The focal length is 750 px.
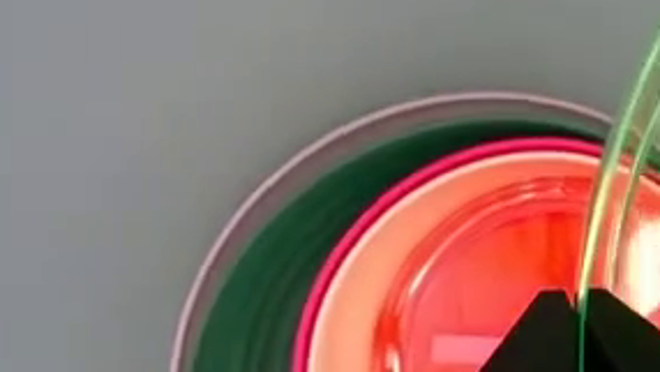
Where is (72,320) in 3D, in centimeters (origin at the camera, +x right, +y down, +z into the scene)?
(-10.4, 5.6, 34.2)

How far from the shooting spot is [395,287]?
0.998 feet

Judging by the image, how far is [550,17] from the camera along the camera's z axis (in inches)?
12.34

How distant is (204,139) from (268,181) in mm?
31

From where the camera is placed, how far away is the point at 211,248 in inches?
13.19

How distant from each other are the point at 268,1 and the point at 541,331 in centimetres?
25.6

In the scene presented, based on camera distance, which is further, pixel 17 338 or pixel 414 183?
pixel 17 338

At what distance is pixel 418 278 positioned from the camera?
304 mm

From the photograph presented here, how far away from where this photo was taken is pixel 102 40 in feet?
1.065

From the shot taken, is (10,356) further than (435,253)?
Yes

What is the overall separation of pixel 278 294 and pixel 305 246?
0.89 inches

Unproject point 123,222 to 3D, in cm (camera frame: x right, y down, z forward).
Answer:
(-8.2, 1.5, 33.5)

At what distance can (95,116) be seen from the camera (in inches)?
12.96

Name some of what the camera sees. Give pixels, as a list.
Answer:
- orange-red plate [515, 310]

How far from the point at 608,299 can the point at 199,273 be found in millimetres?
258

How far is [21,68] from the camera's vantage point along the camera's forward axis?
328 mm

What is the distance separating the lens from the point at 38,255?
339mm
